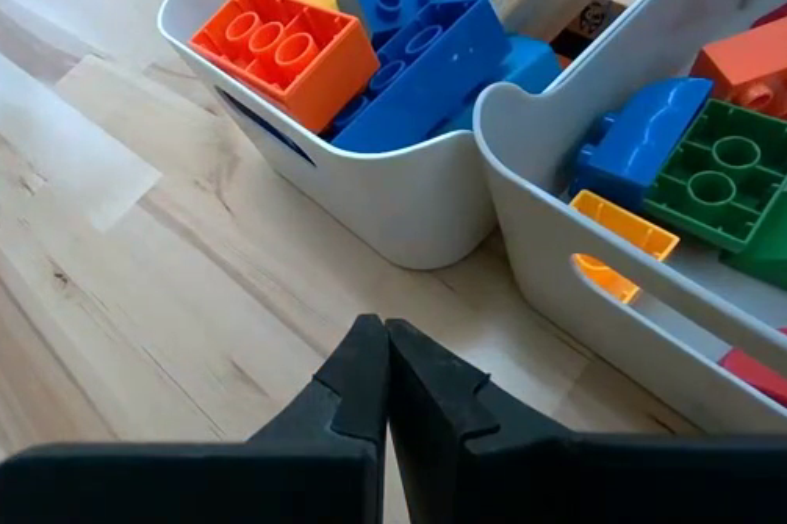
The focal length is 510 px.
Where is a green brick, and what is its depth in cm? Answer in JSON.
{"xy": [739, 154], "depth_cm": 16.4}
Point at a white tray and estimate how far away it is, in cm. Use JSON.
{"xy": [703, 310], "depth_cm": 10.0}
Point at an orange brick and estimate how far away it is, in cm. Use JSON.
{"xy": [293, 46], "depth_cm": 15.4}
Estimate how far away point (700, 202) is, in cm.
15.7
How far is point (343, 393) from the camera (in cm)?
7.0
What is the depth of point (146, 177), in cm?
27.3
